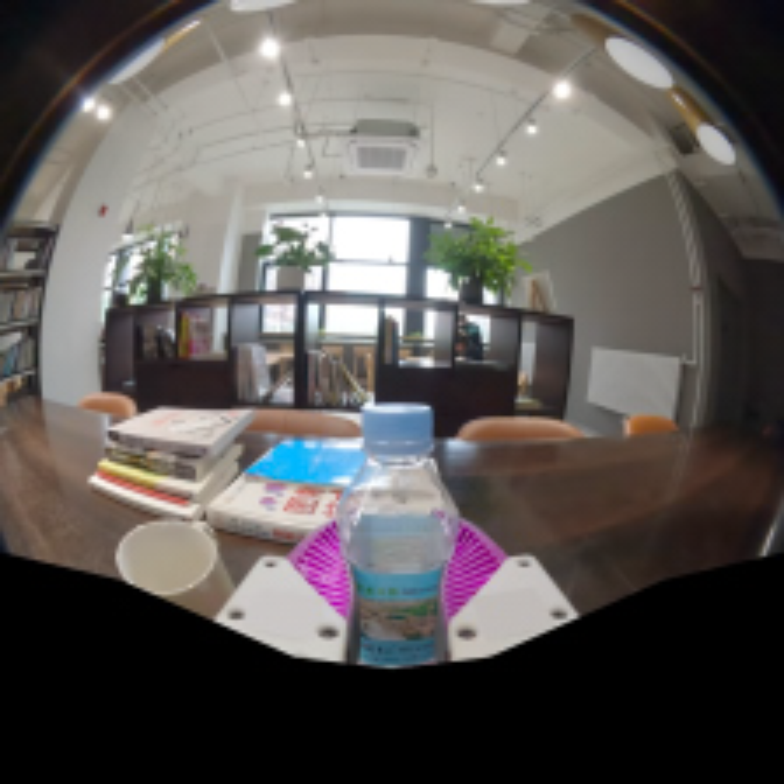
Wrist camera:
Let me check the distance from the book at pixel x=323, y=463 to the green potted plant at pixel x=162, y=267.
1.791 m
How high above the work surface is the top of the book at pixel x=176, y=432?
0.083 m
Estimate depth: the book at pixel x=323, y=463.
0.443 m
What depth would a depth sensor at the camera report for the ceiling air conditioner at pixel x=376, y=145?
2.567 m
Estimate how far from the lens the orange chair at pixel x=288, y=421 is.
0.714 m
